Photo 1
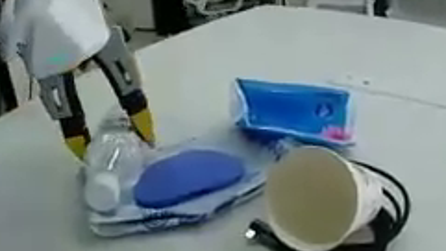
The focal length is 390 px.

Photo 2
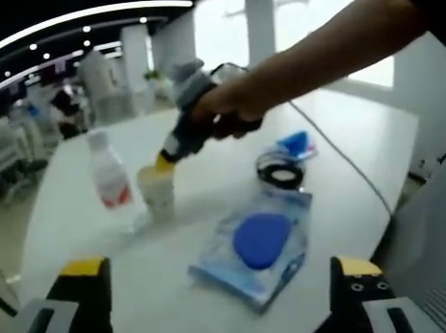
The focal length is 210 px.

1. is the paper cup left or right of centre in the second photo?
left
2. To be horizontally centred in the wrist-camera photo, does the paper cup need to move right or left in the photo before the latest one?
left
